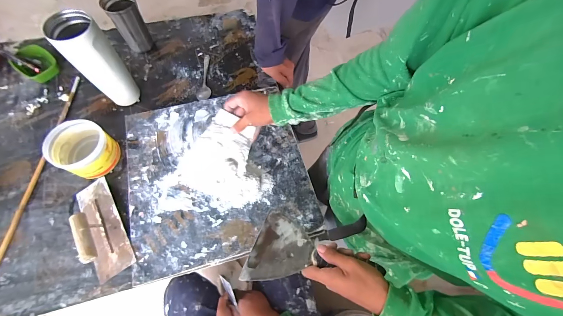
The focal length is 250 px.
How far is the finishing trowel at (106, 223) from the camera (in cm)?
52.0
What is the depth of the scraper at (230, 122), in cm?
51.0
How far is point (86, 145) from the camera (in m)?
0.533
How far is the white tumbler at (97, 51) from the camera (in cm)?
59.6
